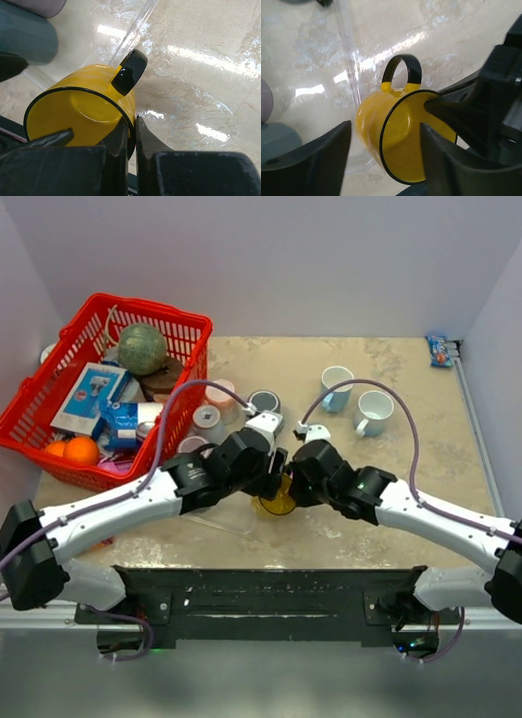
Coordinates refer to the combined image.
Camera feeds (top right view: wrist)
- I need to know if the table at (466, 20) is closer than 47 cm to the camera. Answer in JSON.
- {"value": true}
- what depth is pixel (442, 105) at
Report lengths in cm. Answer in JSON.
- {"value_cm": 16.2}
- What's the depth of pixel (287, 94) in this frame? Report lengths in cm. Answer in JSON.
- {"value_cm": 28.0}
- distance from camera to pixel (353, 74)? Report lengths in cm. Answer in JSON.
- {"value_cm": 29.4}
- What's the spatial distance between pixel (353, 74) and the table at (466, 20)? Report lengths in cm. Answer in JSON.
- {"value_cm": 22.2}
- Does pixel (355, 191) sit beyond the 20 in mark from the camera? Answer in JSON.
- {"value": false}
